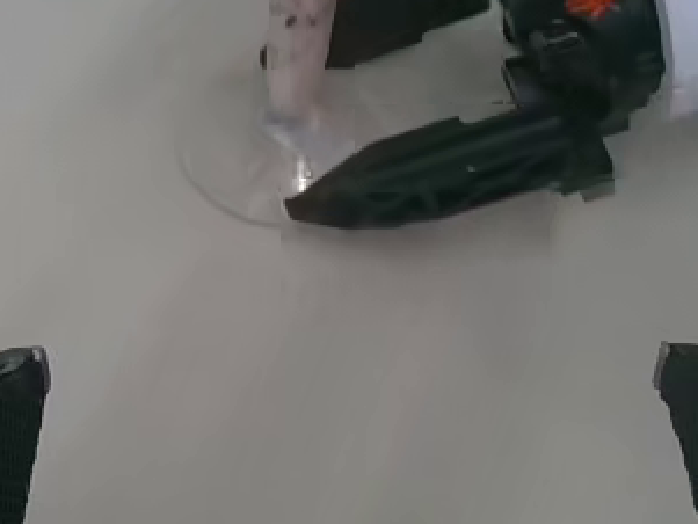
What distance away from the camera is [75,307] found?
242 mm

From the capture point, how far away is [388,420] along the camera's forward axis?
9.17 inches

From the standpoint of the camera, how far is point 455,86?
0.301 m

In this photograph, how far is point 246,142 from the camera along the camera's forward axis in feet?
0.920

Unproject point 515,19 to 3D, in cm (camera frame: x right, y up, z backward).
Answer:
(4.5, 6.5, -25.4)

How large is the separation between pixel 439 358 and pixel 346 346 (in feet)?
0.081

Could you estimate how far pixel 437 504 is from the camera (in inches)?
8.73

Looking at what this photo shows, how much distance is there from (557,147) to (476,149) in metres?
0.021

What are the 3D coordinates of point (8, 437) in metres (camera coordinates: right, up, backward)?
(-0.033, -0.017, -0.088)

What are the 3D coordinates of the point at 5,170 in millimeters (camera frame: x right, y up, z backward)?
(-101, 27, -266)

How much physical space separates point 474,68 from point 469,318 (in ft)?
0.316

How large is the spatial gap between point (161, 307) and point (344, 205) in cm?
5.6

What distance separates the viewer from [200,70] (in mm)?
296

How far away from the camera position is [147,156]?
0.899 ft

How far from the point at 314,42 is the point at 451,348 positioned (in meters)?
0.091

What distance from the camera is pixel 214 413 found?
0.749ft

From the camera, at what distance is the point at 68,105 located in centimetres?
28.2

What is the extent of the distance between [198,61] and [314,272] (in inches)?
3.51
